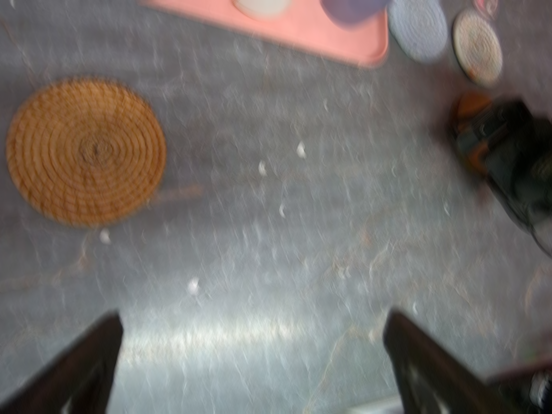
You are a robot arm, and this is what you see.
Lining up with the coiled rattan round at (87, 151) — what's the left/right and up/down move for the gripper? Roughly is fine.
Left: 5 inches, up: 0 inches.
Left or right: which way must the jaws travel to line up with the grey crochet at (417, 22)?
Right.
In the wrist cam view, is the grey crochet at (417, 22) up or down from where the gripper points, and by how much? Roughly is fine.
Up: 4 inches.
